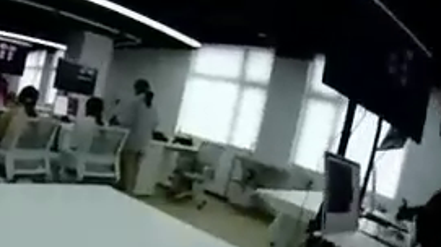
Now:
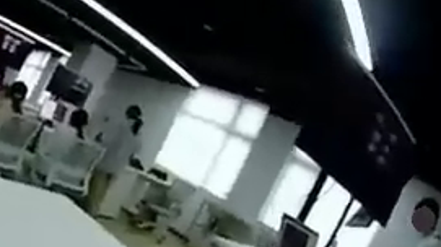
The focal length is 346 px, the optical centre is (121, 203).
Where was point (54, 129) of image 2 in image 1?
[72, 123]
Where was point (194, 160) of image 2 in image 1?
[214, 119]
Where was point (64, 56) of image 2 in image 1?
[60, 49]
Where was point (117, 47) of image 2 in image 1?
[110, 28]
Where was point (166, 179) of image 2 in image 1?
[192, 144]
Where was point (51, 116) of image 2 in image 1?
[65, 111]
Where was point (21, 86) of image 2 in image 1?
[32, 90]
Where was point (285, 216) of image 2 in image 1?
[327, 154]
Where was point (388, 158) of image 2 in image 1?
[407, 76]
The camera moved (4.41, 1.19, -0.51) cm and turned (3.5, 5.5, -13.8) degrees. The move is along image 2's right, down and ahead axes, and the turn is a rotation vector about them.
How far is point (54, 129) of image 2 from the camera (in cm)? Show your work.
Same point in image 1: (72, 123)
Lens distortion: small
With the camera's turn undone = (72, 123) rotated by (-3.5, -5.5, 13.8) degrees = (57, 130)
Parallax in x = 57 - 54 = 3 px, too small to triangulate
Depth by eye ≈ 359.1 cm
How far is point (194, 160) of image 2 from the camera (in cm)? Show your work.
Same point in image 1: (214, 119)
Lens distortion: too large to triangulate
Depth by eye ≈ 578.3 cm
